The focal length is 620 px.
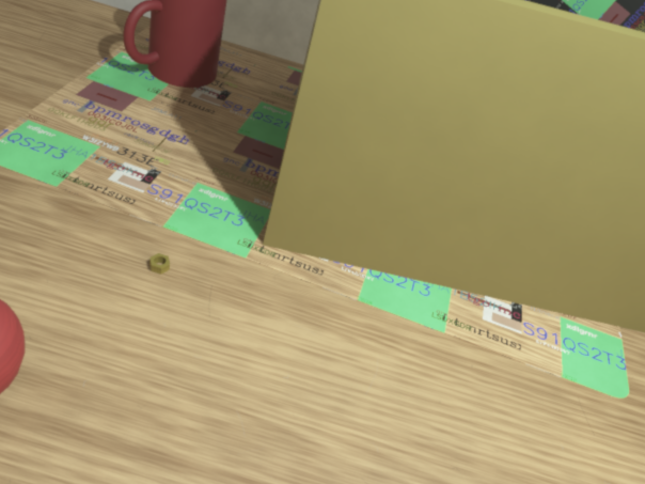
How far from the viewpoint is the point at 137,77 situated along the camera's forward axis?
0.612m

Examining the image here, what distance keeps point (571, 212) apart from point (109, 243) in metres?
0.327

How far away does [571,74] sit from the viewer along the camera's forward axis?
37.0cm

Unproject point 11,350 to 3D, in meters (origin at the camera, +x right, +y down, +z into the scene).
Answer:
(-0.159, 0.056, 0.318)

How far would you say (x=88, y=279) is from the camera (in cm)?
41.7

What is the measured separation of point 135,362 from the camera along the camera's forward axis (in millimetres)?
379

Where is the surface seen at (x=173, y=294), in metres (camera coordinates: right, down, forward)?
(-0.102, 0.036, 0.425)

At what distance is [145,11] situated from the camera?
0.558 m

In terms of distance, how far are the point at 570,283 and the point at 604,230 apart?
5.5 centimetres

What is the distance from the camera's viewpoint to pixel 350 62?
37.6 cm

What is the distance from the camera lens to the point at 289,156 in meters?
0.424

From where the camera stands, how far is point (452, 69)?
1.228 ft

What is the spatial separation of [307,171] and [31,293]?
0.197m

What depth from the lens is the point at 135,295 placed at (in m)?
0.417

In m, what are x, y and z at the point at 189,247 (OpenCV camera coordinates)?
(-0.099, 0.004, 0.461)
